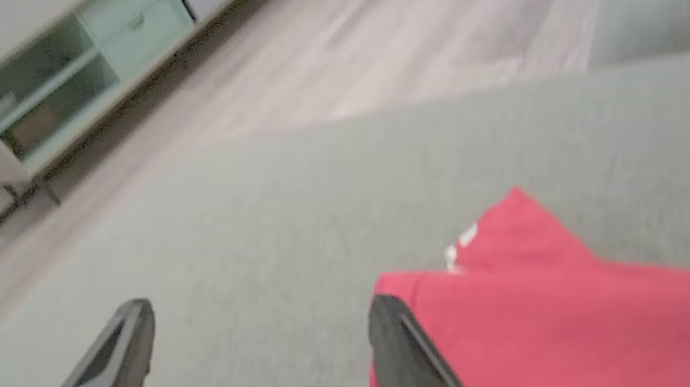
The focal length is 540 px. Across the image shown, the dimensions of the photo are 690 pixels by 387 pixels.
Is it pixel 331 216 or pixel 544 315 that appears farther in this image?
pixel 331 216

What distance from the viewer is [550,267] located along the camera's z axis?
180mm

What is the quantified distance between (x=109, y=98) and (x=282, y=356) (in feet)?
6.686

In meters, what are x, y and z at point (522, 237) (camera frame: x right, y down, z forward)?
(0.059, 0.016, 0.194)

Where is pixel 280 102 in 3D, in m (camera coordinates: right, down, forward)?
(-0.198, -0.270, 1.651)

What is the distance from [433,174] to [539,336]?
0.160 meters

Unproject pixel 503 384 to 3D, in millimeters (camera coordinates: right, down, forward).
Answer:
(44, 54, 153)

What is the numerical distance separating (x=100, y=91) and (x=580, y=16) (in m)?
1.657

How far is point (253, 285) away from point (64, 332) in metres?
0.170

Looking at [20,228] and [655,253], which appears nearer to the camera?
[655,253]

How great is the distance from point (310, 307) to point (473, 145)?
133 mm

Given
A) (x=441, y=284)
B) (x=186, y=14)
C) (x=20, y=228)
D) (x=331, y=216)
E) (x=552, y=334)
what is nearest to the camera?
(x=552, y=334)

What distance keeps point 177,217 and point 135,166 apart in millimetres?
1496

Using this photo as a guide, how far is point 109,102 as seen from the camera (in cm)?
200.9

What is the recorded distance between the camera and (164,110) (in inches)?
84.53

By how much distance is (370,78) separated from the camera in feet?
4.839

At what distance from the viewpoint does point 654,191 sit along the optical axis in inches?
9.10

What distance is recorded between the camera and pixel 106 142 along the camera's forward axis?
219.5cm

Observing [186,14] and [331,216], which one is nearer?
[331,216]

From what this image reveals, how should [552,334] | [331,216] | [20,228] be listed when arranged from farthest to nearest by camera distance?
[20,228], [331,216], [552,334]

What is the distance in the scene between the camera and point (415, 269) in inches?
9.75

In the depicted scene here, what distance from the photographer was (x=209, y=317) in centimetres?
28.5

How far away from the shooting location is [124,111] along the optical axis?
2.446 m
